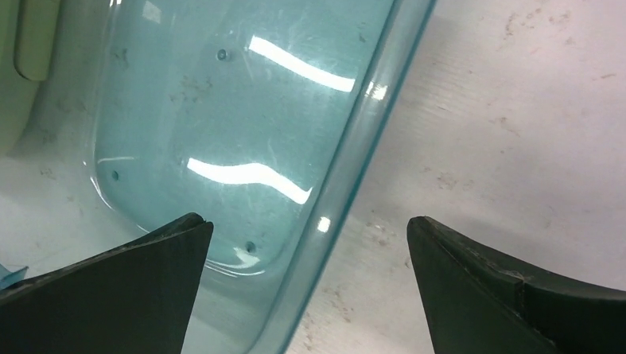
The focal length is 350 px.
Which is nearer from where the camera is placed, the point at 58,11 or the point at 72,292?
the point at 72,292

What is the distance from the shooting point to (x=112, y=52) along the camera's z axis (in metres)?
0.268

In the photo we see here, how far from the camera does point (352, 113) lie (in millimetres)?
214

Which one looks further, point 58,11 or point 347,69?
point 58,11

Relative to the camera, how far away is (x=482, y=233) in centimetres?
19.8

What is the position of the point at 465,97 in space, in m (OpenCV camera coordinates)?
(0.086, -0.045, 0.193)

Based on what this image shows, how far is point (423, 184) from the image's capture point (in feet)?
0.674

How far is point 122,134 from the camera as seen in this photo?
27.5cm

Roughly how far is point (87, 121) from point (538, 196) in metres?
0.332

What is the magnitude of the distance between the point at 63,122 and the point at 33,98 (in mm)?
28

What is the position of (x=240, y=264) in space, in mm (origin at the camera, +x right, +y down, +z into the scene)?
(-53, 64, 254)

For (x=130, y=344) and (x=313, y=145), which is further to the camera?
(x=313, y=145)

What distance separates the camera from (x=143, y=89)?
0.263m

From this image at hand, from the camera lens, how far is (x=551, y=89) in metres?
0.179

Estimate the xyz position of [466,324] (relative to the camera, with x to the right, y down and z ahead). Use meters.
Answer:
(0.042, 0.040, 0.093)

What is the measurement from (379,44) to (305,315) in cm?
18.5

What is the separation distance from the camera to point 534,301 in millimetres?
65

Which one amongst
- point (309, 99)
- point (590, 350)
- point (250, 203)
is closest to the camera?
point (590, 350)

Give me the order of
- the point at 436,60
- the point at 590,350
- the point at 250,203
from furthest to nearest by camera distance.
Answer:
1. the point at 250,203
2. the point at 436,60
3. the point at 590,350

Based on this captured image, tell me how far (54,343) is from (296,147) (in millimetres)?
178

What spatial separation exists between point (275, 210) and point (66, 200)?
0.670 ft

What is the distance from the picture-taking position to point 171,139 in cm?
26.0

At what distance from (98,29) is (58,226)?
178 millimetres
